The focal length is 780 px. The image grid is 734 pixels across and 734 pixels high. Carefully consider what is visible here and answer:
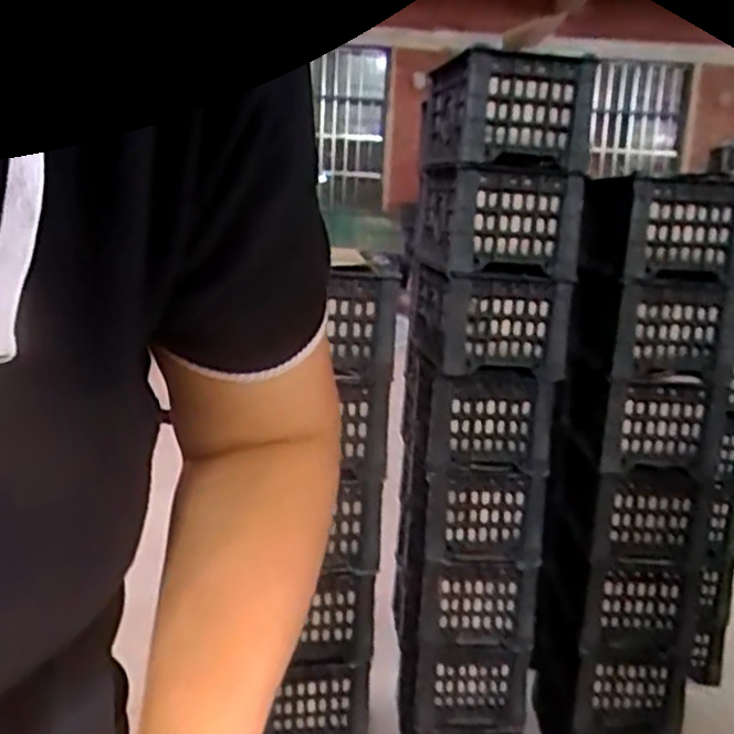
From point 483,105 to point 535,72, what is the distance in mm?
101

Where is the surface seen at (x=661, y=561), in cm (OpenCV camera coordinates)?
(50.5, 33.3, 133.7)

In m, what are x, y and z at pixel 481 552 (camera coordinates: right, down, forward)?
(0.193, 0.313, 1.318)

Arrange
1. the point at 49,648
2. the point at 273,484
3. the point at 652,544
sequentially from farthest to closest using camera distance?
the point at 652,544 → the point at 273,484 → the point at 49,648

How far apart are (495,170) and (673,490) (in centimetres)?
59.2

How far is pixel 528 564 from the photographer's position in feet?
4.290

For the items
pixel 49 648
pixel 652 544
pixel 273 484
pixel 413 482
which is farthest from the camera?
pixel 413 482

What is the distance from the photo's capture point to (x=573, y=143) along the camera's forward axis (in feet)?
3.731

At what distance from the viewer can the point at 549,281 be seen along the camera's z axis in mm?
1192

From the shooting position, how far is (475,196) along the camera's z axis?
1143 millimetres

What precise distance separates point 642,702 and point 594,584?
0.793 ft

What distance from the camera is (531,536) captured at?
1.292 meters

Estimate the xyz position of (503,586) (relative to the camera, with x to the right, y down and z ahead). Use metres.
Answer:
(0.233, 0.374, 1.329)

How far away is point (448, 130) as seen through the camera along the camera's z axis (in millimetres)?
1245

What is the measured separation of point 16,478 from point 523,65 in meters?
1.055

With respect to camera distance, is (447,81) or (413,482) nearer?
(447,81)

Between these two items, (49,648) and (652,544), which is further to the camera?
(652,544)

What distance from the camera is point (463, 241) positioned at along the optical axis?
1.171 m

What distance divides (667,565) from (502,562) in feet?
0.947

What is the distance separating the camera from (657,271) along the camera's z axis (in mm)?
1205

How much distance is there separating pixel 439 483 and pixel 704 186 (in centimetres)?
63.4

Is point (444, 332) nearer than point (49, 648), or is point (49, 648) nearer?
point (49, 648)

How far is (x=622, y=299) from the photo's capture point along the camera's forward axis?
124.7 cm
